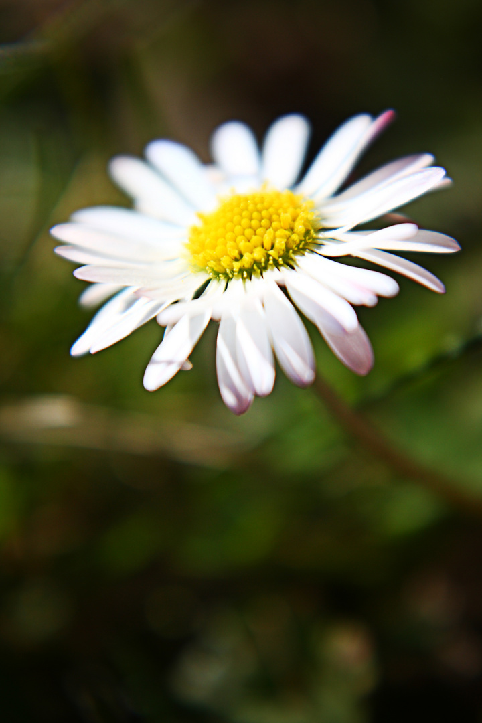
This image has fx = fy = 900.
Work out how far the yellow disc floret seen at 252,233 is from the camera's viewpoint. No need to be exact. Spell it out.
Fifty-three millimetres

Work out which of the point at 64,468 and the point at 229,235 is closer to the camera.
The point at 229,235

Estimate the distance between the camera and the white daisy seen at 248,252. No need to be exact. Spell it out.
Fifty-two millimetres

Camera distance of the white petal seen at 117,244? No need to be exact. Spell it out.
Fifty-six millimetres

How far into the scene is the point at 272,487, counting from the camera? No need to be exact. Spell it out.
Sixty-nine millimetres

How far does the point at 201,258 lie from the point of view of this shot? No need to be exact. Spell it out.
Fifty-four millimetres

